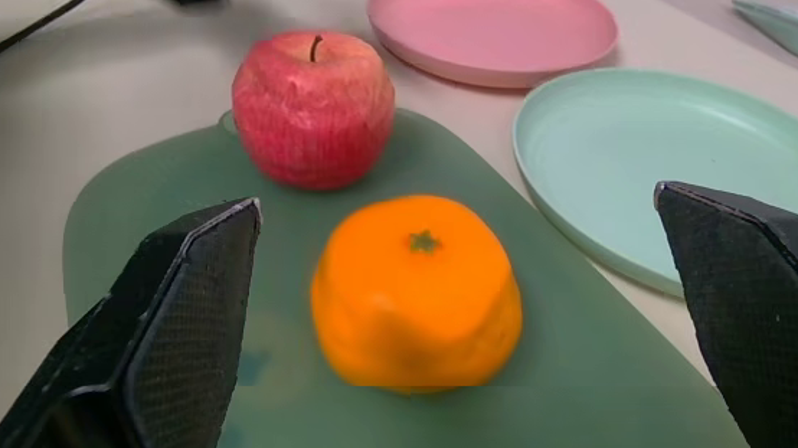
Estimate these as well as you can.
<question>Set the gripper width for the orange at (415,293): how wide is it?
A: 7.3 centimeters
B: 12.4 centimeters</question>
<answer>A</answer>
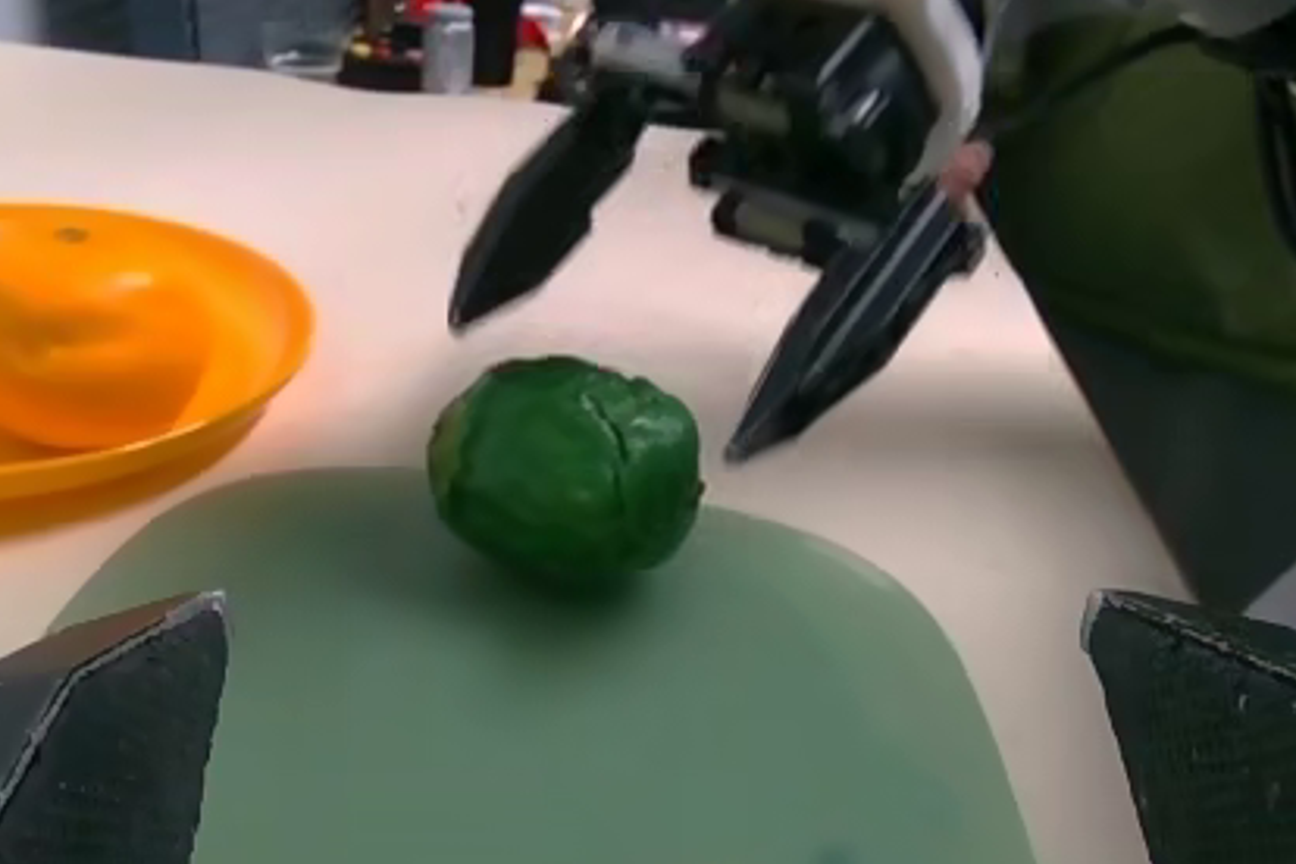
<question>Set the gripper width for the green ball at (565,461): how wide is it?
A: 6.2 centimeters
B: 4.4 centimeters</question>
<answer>A</answer>
